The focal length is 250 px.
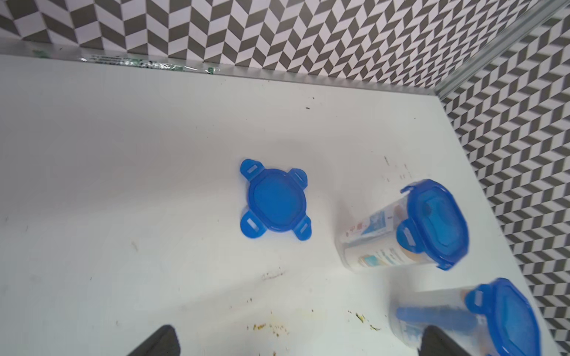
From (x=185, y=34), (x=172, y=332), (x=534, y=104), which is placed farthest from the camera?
(x=534, y=104)

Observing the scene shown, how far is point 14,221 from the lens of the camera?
0.229m

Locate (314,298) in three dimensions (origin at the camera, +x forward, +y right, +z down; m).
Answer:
(0.319, 0.039, 0.150)

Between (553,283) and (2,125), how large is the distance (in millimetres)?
997

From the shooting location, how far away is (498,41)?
59.8 cm

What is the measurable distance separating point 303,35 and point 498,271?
597 millimetres

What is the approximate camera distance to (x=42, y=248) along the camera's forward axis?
0.228 meters

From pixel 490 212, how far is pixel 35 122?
834 mm

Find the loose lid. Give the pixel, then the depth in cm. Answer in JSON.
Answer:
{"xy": [274, 199], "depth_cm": 34.3}

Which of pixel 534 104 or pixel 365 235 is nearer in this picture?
pixel 365 235

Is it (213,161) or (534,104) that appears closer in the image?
(213,161)

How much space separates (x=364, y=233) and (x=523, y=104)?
581 millimetres

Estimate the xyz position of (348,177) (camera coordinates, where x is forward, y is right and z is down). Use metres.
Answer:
(0.432, 0.111, 0.001)

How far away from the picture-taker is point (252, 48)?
0.418m

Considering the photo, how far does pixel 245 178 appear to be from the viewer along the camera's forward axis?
34.7 centimetres

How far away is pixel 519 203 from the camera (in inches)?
23.87

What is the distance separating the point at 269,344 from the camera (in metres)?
0.275

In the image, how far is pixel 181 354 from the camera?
238mm
